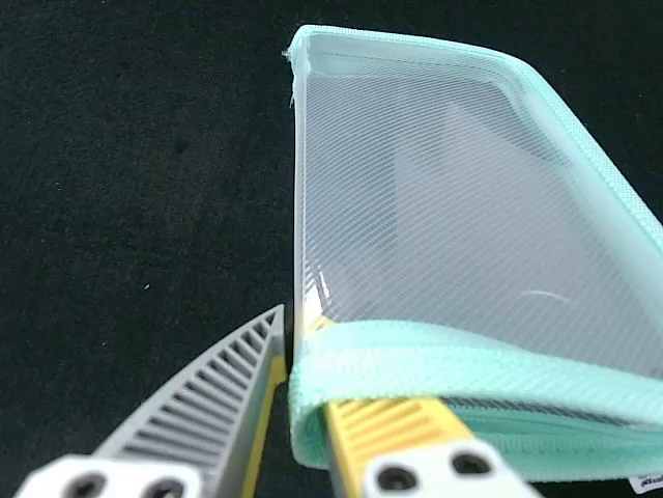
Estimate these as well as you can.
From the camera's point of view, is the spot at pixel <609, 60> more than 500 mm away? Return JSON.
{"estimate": false}
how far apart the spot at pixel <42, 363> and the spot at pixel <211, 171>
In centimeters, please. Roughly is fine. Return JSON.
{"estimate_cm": 13}
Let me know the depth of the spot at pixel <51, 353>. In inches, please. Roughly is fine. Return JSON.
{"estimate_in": 9}
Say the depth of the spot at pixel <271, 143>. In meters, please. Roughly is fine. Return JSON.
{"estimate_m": 0.27}
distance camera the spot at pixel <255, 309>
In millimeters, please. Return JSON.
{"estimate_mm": 237}
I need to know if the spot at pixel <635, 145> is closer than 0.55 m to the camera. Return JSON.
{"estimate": true}
